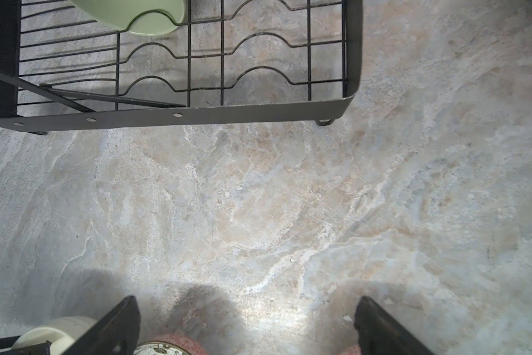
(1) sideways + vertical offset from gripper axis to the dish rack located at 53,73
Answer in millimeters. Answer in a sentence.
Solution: Aligning the claw with the dish rack located at 53,73 in the gripper frame takes 273 mm to the left and 68 mm up.
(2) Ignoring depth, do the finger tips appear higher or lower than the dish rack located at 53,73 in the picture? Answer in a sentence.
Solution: In the picture, the finger tips appear lower than the dish rack located at 53,73.
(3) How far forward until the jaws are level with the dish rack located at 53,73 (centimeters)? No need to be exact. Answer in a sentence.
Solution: Ignoring sideways offset, the dish rack located at 53,73 is ahead of the fingertips along the gripper's pointing direction by 28 cm.
